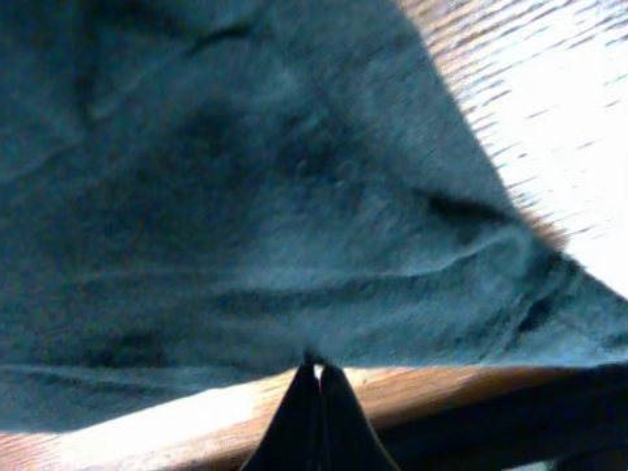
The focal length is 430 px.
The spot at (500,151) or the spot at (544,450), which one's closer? The spot at (500,151)
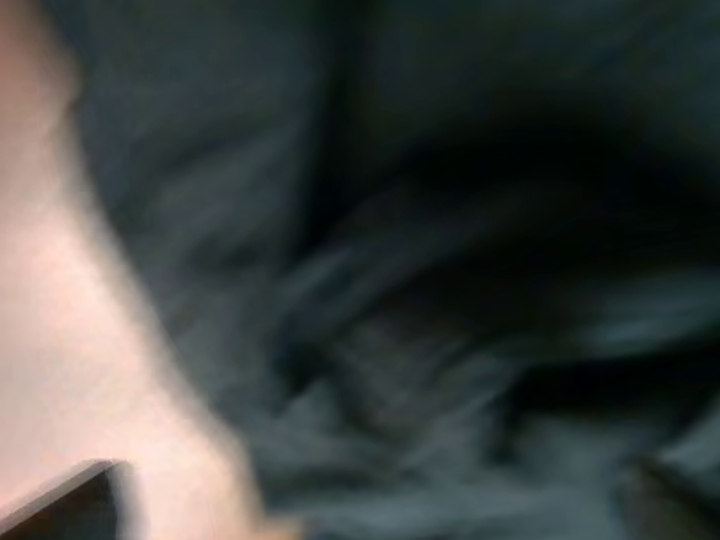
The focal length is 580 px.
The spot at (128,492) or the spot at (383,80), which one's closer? The spot at (383,80)
